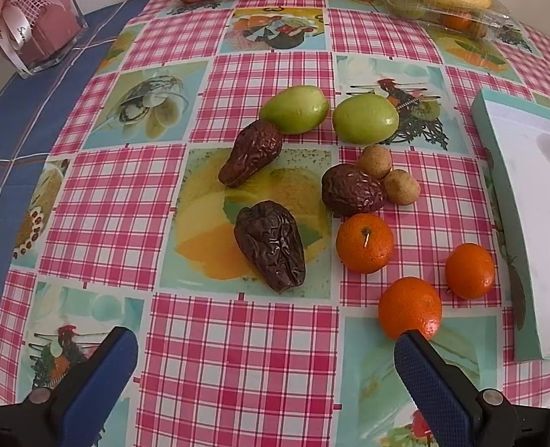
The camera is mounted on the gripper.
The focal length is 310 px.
<question>Estimate the distance that separates point (121, 377) and the checked bench at (238, 363). Use millimetres. No need to be exact.</question>
<answer>96 millimetres</answer>
<question>Estimate the distance that separates point (380, 214) and point (385, 138). Use millimetres. No need to be exact.</question>
<answer>58 millimetres</answer>
<question>Estimate the distance that separates point (174, 431) and point (297, 396). Use millimetres. No need to be exact.</question>
<answer>79 millimetres</answer>
<question>Estimate the distance that separates point (135, 173) and point (248, 174). Use millimetres. No need to be exact.</question>
<answer>100 millimetres</answer>
<question>depth of the checked bench at (238, 363)
Use millimetres. No need to be exact.</question>
<answer>167 millimetres</answer>
<question>Tell me if point (248, 174) is nearer to the camera than 370 millimetres.</question>
<answer>yes</answer>
